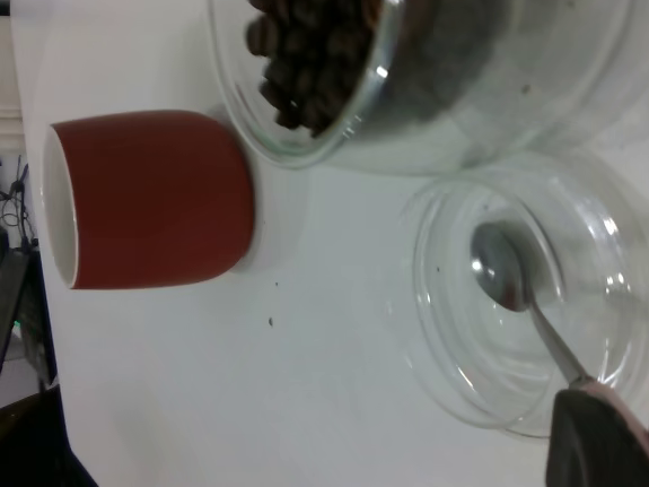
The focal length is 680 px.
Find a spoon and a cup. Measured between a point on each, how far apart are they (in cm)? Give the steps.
Spoon: pixel (498, 267), depth ≈ 21.5 cm
Cup: pixel (147, 191), depth ≈ 32.0 cm
Difference across the image ≈ 14.5 cm
Depth difference = 32.0 - 21.5 = 10.5 cm
Straight-line distance = √(difference across the image² + depth difference²) = √(14.5² + 10.5²) = 17.9 cm
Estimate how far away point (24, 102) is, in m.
0.864
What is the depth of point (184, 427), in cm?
51.5
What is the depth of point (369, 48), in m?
0.150
